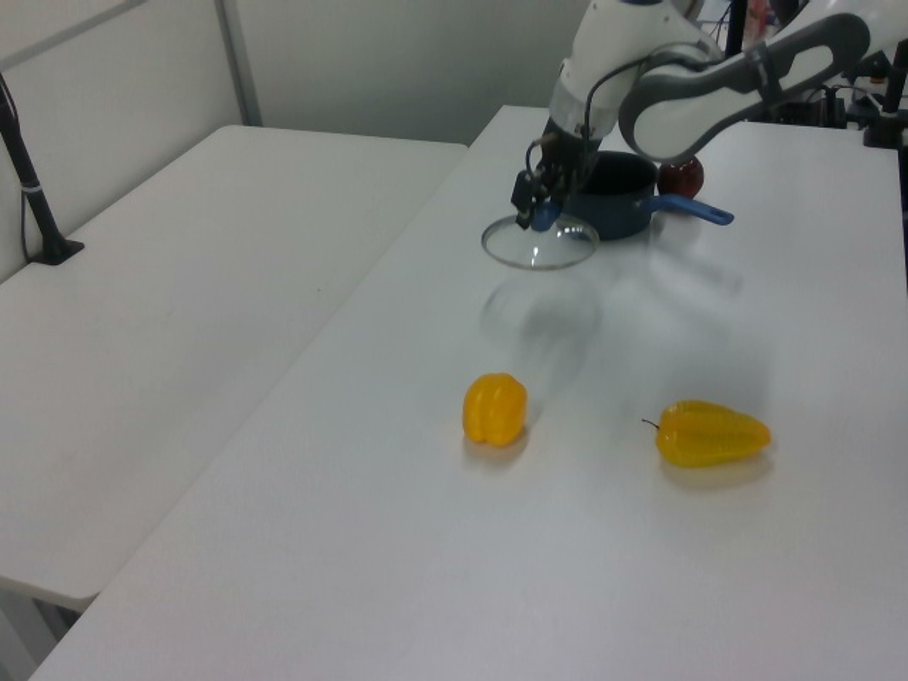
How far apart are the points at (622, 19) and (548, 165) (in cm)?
22.2
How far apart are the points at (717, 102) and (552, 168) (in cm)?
26.6
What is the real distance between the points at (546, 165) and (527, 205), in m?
0.060
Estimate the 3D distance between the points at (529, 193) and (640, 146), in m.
0.206
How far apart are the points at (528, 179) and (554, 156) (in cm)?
4.3
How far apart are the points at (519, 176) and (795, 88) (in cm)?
36.0
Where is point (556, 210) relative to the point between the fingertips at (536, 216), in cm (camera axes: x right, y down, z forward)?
3.0, -1.0, 1.1
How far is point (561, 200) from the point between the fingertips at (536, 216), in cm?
4.0
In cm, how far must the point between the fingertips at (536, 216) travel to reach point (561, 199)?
4.1
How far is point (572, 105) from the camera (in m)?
1.044
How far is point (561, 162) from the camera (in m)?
1.111
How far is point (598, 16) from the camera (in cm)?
96.7
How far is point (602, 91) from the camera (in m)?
1.020
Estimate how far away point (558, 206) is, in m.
1.237
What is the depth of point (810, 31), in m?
0.846
